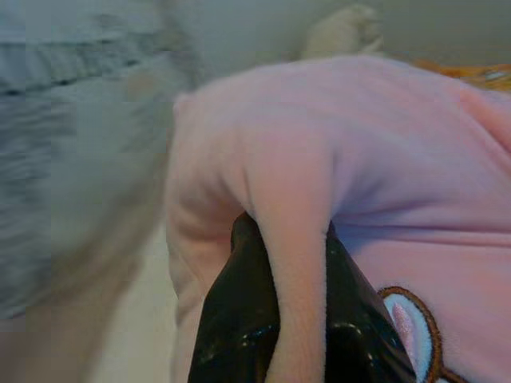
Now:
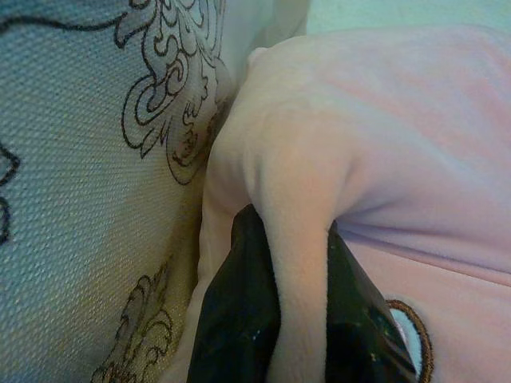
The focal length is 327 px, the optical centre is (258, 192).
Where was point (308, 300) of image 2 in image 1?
moved
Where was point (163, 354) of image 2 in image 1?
out of view
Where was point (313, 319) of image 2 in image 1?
moved
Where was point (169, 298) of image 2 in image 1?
out of view
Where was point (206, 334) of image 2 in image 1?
on the gripper
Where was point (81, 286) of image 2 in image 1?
out of view
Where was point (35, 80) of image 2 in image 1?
out of view
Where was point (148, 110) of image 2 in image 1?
out of view
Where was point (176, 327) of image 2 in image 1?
out of view
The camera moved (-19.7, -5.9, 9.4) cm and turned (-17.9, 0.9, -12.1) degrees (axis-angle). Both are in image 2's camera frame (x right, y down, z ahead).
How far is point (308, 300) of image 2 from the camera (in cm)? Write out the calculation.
In image 1: it moved, so can't triangulate
Estimated depth ≈ 5.9 cm
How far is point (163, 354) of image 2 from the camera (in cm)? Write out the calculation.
In image 1: out of view, so can't triangulate
Estimated depth ≈ 13.1 cm
